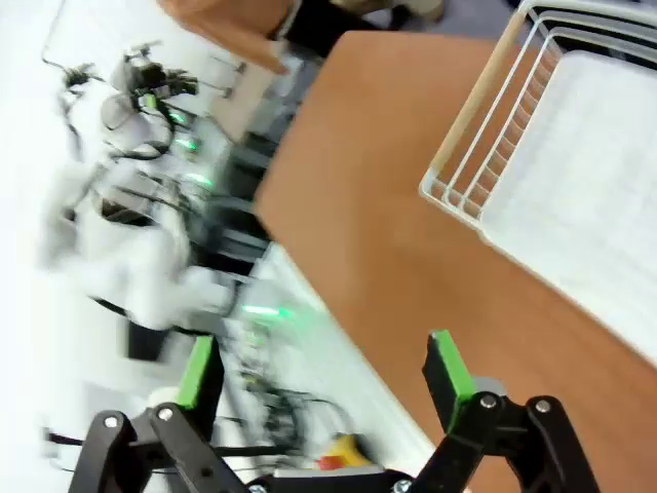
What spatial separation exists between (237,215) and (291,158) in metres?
1.409

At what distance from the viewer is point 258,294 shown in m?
1.001

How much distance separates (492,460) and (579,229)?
12.01 inches

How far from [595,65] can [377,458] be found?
774mm

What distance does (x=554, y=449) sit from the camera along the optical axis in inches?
3.10

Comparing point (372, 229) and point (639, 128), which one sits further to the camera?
point (372, 229)

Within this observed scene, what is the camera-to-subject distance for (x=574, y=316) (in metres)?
0.362

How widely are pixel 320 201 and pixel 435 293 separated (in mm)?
392

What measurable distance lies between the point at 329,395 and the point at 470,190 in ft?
1.838

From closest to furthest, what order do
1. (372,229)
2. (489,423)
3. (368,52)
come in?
(489,423) < (372,229) < (368,52)

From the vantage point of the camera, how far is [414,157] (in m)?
0.637

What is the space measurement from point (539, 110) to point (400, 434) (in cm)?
59.6

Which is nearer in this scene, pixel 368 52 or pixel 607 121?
pixel 607 121

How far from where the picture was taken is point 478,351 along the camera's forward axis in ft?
1.481

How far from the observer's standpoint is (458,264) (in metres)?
0.514

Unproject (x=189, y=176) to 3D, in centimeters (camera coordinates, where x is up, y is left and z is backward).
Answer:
(43.5, 78.4, -195.4)

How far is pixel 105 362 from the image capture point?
2.362 meters

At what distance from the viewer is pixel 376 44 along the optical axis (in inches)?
31.86

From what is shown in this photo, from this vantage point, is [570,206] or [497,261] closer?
[570,206]

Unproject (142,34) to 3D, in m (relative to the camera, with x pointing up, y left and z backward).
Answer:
(1.653, 1.410, -2.203)

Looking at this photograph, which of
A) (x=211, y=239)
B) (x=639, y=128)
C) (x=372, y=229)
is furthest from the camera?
(x=211, y=239)

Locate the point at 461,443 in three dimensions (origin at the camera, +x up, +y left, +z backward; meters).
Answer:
(-0.051, -0.035, -0.086)

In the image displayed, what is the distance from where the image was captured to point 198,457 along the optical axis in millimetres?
82
